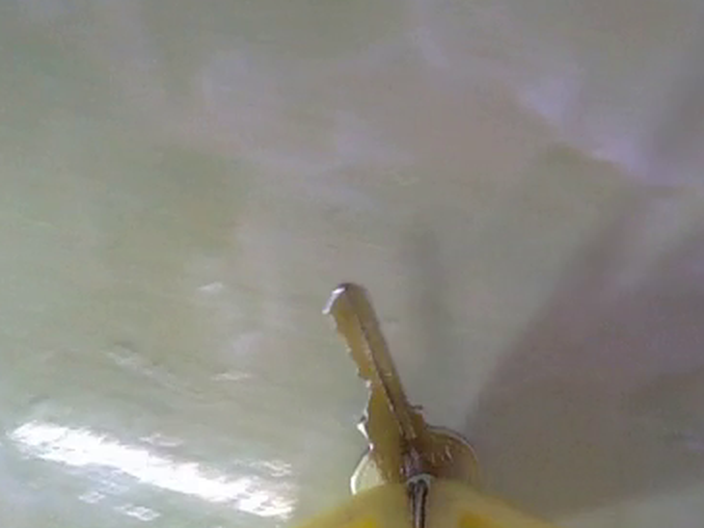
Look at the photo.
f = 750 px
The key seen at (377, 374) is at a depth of 99 mm.
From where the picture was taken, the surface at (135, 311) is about 105 mm away.
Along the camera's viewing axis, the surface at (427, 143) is 95 mm out.
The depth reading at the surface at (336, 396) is 100 mm.
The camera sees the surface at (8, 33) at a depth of 106 mm.
